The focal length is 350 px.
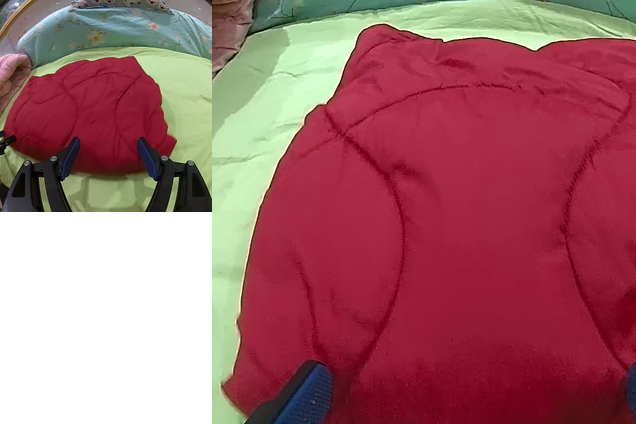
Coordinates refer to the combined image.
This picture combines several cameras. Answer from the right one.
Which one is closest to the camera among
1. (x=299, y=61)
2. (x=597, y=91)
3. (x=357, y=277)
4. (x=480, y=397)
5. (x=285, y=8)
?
(x=480, y=397)

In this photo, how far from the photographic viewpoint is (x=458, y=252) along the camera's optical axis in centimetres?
11.6

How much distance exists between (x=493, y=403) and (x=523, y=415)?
0.036ft

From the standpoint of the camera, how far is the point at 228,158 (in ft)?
1.061

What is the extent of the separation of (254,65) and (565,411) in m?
0.576

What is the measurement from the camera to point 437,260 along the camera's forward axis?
0.116 metres

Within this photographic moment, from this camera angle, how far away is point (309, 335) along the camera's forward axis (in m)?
0.112

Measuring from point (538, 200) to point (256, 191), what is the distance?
244mm

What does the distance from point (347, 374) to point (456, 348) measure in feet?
0.125

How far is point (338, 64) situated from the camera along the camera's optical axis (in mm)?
426

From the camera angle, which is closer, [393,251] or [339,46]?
[393,251]

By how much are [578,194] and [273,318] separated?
12.3 centimetres

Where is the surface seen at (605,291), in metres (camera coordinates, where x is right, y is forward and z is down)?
(0.060, 0.102, 0.025)

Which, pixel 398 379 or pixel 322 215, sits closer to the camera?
pixel 398 379

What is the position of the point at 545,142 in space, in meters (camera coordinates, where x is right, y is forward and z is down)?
(0.050, 0.138, -0.030)

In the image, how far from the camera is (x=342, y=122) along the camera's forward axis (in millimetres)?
179

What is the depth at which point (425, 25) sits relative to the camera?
1.574 ft

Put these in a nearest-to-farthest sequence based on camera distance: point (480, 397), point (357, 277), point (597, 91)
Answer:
point (480, 397) < point (357, 277) < point (597, 91)

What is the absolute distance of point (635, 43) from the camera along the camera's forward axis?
0.244 meters

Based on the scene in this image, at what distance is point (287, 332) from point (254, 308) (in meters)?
0.022

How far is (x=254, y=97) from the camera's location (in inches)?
16.01

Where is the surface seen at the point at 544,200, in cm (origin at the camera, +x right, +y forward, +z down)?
(4.3, 12.2, -0.5)

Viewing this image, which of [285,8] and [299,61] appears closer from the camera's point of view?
[299,61]
